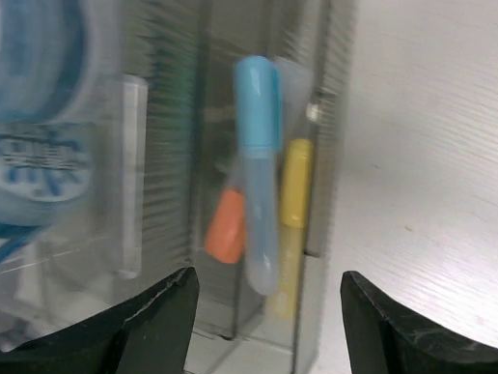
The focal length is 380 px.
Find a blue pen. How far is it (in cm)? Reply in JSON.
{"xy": [257, 76], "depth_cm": 18.0}
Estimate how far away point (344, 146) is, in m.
0.26
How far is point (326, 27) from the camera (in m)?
0.24
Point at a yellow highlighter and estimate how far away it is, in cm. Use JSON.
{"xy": [298, 164], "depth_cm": 19.8}
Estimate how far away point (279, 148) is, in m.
0.20
